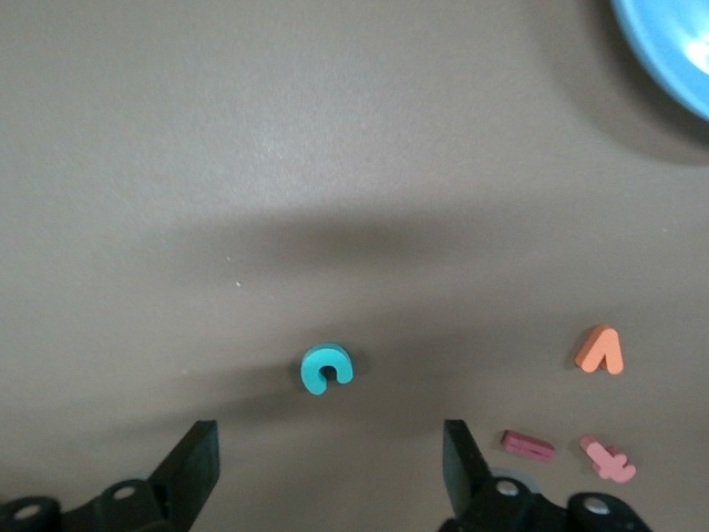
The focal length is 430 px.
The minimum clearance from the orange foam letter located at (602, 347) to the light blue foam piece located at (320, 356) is 115 millimetres.
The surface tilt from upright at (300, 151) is 90 degrees.
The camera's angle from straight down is 10 degrees.
